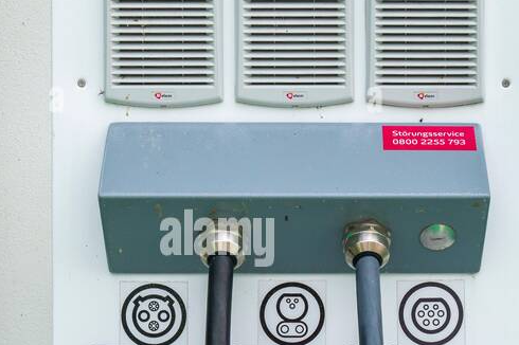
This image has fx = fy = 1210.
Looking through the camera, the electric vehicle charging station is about 2.00 m away.
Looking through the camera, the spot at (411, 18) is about 1.99 m away.
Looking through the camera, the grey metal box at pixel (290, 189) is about 1.90 m away.
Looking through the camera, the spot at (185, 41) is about 1.99 m away.
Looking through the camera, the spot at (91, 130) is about 2.00 m away.
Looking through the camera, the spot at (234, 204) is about 1.90 m away.
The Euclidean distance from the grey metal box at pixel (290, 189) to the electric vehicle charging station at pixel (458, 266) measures 0.32 m.
